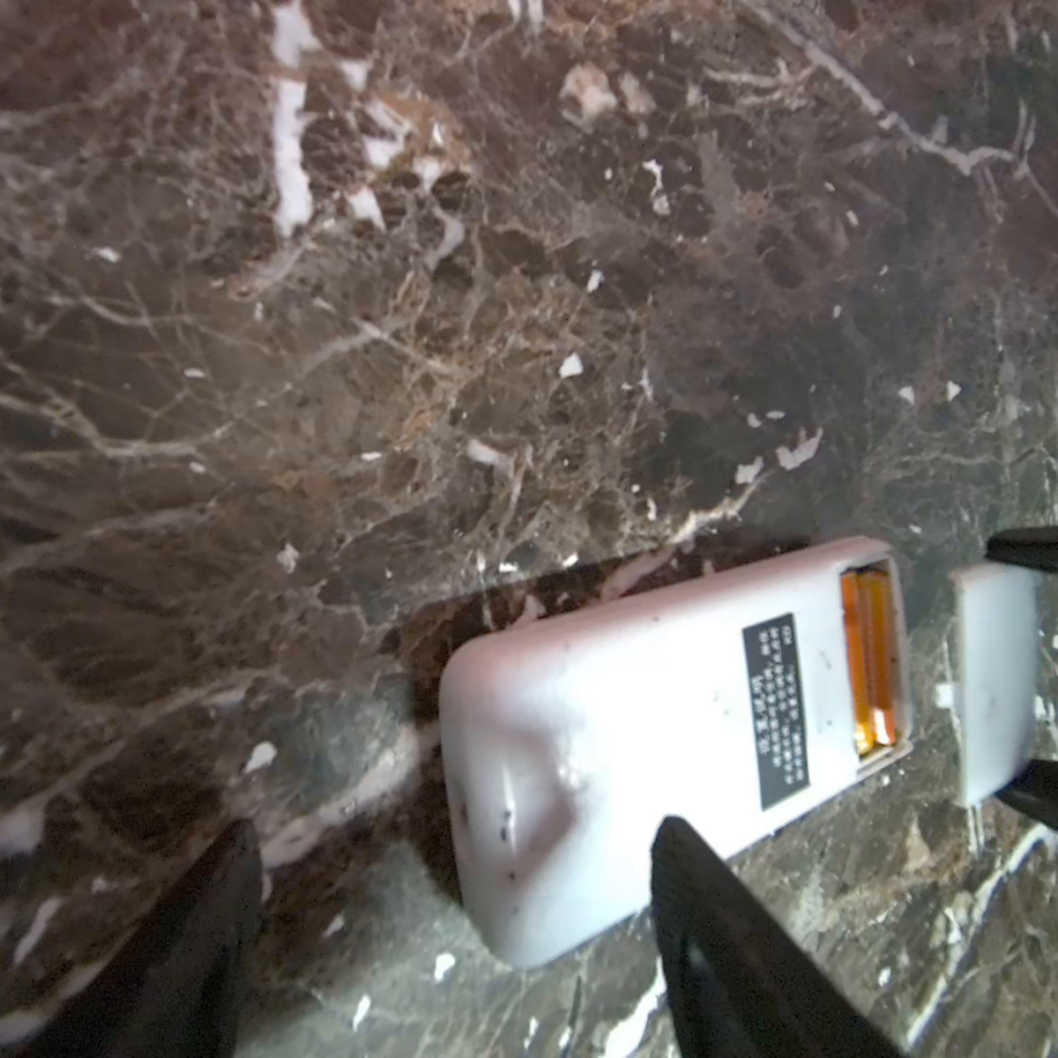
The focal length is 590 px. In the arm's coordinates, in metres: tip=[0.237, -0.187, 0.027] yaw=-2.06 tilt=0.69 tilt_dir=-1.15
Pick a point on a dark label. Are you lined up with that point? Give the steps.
Dark label: pixel (771, 641)
Where the gripper would land, going straight down: (398, 809)
Offset right in the image ≈ 0.079 m
Offset up in the image ≈ 0.026 m
Image right, in the arm's axes = (cos(yaw), sin(yaw)) = (cos(-2.06), sin(-2.06)) = (-0.470, -0.883)
Image up, in the arm's axes = (-sin(yaw), cos(yaw)) = (0.883, -0.470)
Move = offset right × image right + offset up × image up = 0.079 × (-0.470, -0.883) + 0.026 × (0.883, -0.470) = (-0.014, -0.082) m
Goal = tip + move = (0.237, -0.187) + (-0.014, -0.082) = (0.223, -0.269) m
Distance to move = √((-0.014)² + (-0.082)²) = 0.083 m
Lined up (within 0.02 m)? 0.083 ≥ 0.02, so no
